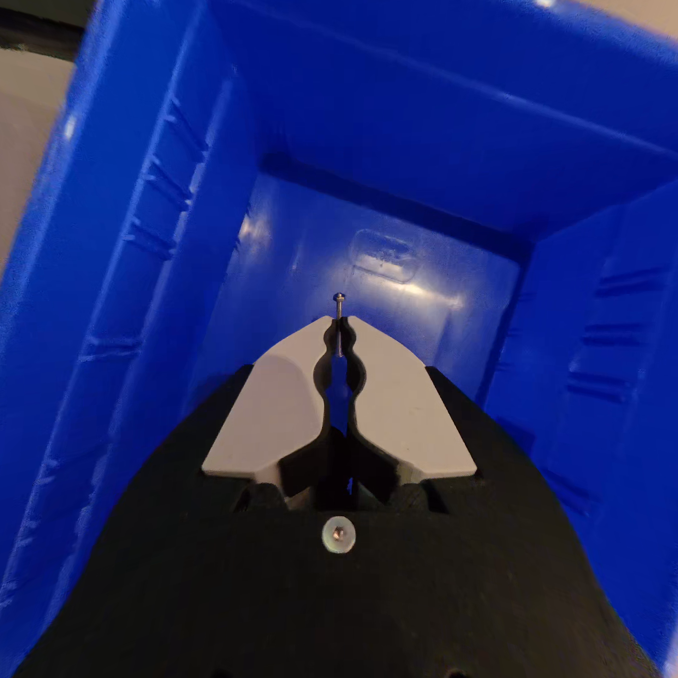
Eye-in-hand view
Which is further off, the spot at <297, 140> or the small metal screw at pixel <339, 301>?
the spot at <297, 140>
depth from camera for the spot at <271, 13>
Give it in cm.
10.4 cm
I'd like to know the distance between the small metal screw at pixel <339, 301> and the spot at <297, 140>. Give it in cm.
9.9 cm
Estimate the distance from the camera to the spot at <543, 65>. Give it in cm.
9.5 cm
Would you say the spot at <482, 198> or the spot at <630, 88> is farther from the camera?
the spot at <482, 198>
Report the depth value at the spot at <572, 261>. Give it in cm.
15.0 cm
depth from camera for the spot at <537, 283>
Give it in cm.
17.0 cm
